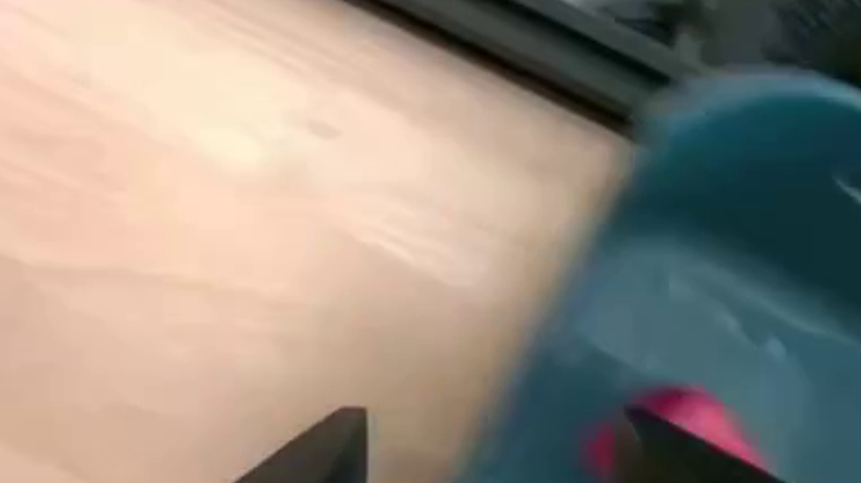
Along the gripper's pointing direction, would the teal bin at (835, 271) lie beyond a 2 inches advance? Yep
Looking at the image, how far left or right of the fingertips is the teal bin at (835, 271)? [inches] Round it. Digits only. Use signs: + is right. 4
